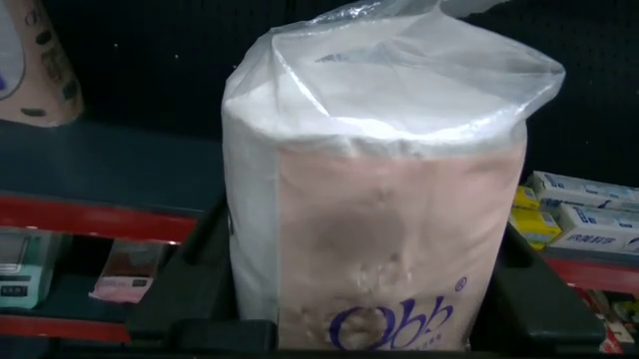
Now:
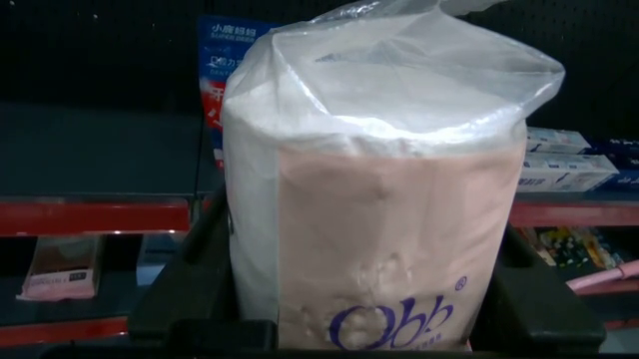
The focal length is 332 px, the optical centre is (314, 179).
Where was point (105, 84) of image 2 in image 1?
[190, 114]
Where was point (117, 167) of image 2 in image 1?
[193, 186]
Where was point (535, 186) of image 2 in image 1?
[603, 245]
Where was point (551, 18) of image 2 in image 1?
[625, 72]
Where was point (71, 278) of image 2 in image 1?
[134, 284]
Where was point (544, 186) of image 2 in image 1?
[614, 247]
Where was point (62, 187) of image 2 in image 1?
[148, 199]
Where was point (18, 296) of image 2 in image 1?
[90, 293]
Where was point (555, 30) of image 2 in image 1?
[630, 84]
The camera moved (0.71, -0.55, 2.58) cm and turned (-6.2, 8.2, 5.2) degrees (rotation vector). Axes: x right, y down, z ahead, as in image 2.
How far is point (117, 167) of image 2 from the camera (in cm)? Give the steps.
In image 1: (193, 186)
Lens distortion: small
Without the rotation = (193, 186) rotated by (6.2, -8.2, -5.2) degrees = (135, 163)
Disparity in x = 135 − 117 = 18 px
Pixels from centre = 135 − 314 = -179 px
Depth = (focal length × move right − pixels from centre × move ahead) / disparity = (332 × 0.71 − (-179) × 2.58) / 18 = (235.72 − (-461.82)) / 18 = 697.54 / 18 = 38.8 cm
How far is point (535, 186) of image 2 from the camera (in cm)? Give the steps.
In image 1: (603, 245)
Lens distortion: small
Without the rotation = (603, 245) rotated by (6.2, -8.2, -5.2) degrees = (528, 182)
Disparity in x = 528 − 535 = -7 px, too small to triangulate
Estimated depth ≈ 49.3 cm
